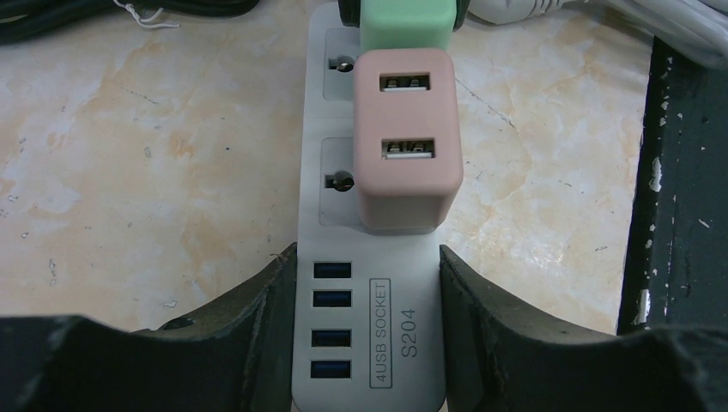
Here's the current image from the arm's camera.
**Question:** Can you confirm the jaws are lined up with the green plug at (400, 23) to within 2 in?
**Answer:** nope

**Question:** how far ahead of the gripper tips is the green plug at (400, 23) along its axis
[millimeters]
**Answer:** 18 mm

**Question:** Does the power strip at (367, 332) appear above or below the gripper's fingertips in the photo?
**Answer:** below

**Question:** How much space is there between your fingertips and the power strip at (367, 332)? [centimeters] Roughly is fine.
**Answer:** 4 cm

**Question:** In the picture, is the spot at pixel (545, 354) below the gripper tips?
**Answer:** yep

